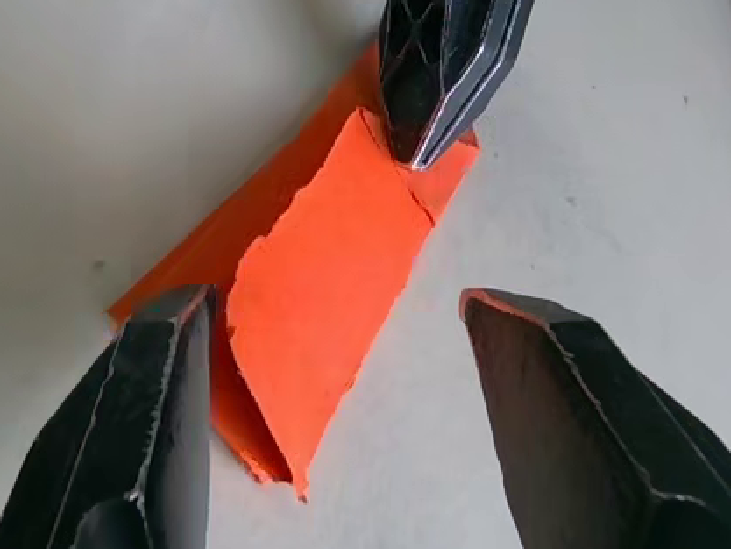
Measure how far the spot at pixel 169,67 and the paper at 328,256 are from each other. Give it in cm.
4.8
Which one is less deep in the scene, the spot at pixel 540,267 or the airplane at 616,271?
not visible
